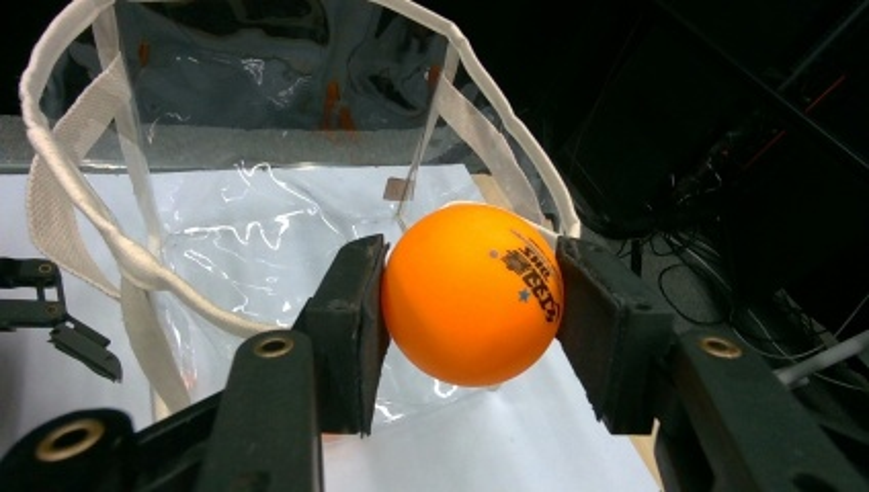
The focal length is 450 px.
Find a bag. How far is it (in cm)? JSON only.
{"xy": [255, 130], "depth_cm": 38.7}
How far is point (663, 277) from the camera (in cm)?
159.4
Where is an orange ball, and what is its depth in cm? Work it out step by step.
Location: (472, 292)
Edges: (472, 203), (472, 386)
Size in the image = 386 − 203 = 183 px
Physical size ≈ 3.8 cm
Depth = focal length × physical size / size in the image = 450 × 3.8 / 183 = 9.3 cm
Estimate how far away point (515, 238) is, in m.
0.092
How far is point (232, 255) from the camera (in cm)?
37.9
